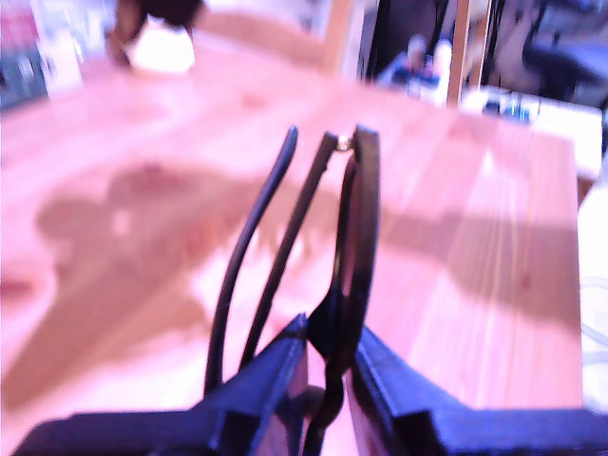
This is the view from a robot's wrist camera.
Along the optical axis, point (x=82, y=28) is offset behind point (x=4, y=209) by 20.6 cm.
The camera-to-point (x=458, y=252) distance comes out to 25.4 cm.
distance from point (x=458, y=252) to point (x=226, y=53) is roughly 32.0 cm
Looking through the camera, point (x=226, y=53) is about 44.1 cm away.
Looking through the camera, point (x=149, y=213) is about 25.0 cm away.
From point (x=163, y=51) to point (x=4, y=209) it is 23.0 cm.
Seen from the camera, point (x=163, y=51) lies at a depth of 40.4 cm.
